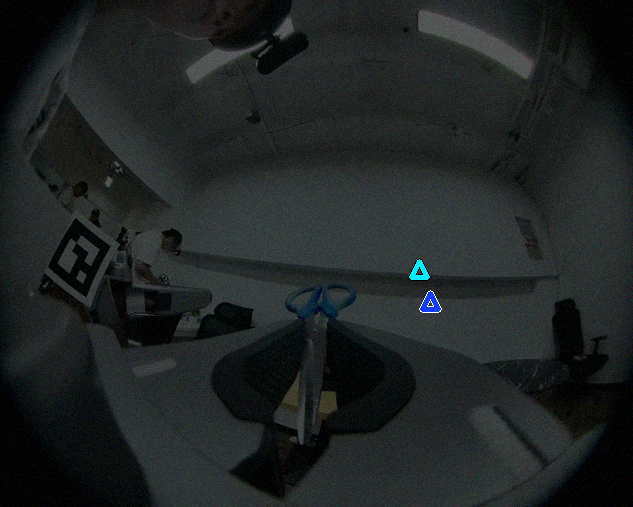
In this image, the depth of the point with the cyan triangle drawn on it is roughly 100.2 cm.
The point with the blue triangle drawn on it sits 102.5 cm from the camera.
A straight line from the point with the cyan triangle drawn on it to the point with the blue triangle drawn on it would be 32.4 cm long.
